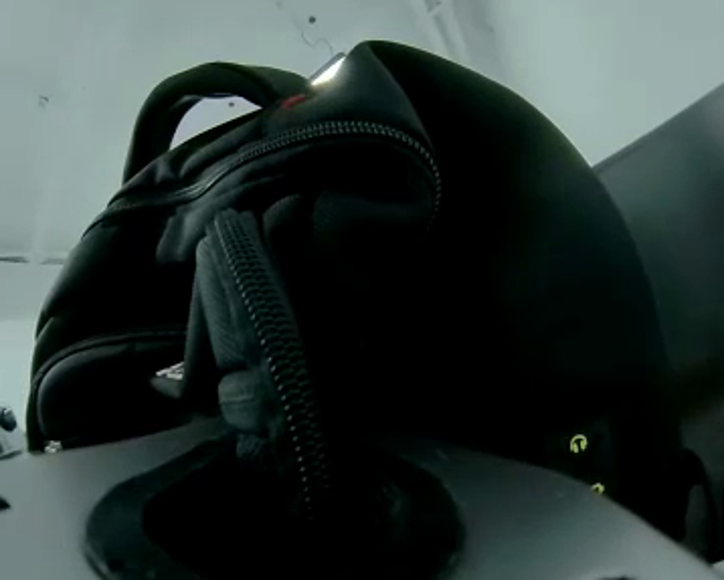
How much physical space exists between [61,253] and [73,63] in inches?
109.97

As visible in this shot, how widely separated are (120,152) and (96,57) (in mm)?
1013

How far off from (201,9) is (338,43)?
1141mm

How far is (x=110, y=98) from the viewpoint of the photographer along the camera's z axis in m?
1.564

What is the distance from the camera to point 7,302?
219.7 cm

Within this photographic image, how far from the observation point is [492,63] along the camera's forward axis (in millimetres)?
2310

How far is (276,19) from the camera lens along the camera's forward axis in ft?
5.561

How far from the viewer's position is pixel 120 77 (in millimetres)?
1476

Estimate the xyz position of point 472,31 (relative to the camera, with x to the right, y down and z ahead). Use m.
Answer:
(0.992, -2.020, 1.998)

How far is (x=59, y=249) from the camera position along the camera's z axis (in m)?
2.673

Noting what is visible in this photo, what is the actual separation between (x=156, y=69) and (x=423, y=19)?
194.9 cm

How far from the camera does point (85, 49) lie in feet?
3.715

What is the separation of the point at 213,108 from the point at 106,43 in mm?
1107

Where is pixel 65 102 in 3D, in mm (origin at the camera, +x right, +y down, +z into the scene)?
(-2124, -1415, 1342)

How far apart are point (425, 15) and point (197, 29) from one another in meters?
1.567

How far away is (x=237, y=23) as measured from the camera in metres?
1.594

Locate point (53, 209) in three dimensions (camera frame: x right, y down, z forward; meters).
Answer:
(-3.208, -0.839, 2.129)

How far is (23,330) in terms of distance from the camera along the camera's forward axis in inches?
91.77
